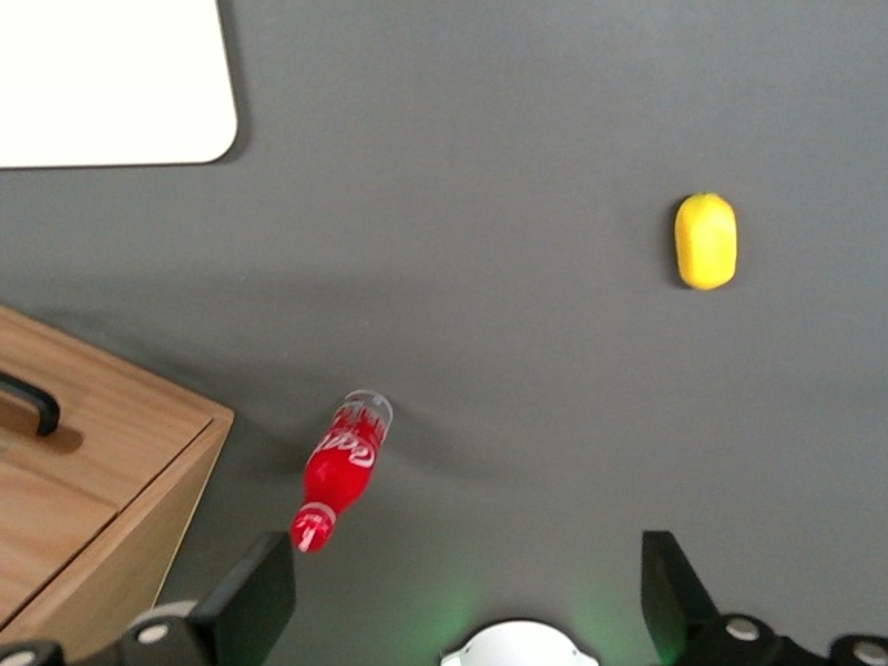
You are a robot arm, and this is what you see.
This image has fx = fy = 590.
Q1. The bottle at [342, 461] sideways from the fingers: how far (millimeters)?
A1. left by 117 mm

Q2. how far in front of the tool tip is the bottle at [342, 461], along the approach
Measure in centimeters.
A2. 31.1 cm

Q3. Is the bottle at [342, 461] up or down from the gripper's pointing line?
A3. down

